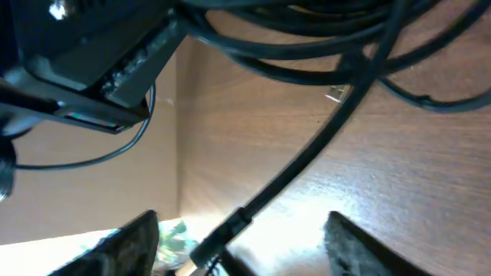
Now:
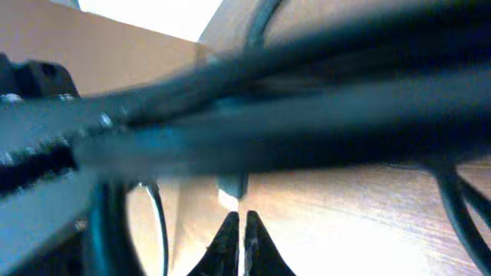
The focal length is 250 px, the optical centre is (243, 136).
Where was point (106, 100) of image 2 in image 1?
moved
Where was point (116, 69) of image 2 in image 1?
hidden
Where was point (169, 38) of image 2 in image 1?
out of view
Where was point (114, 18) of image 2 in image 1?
out of view
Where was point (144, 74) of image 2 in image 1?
hidden
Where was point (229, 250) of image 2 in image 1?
on the gripper
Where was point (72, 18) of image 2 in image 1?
out of view
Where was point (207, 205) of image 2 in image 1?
[206, 145]
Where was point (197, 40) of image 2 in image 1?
out of view
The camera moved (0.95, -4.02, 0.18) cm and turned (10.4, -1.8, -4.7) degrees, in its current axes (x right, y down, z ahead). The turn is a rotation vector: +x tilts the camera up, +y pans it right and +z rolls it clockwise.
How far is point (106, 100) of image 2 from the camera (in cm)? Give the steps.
In image 1: it moved, so can't triangulate
Depth by eye ≈ 7.1 cm
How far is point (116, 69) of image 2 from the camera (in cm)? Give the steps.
In image 1: hidden, so can't triangulate
Depth by eye ≈ 79.3 cm
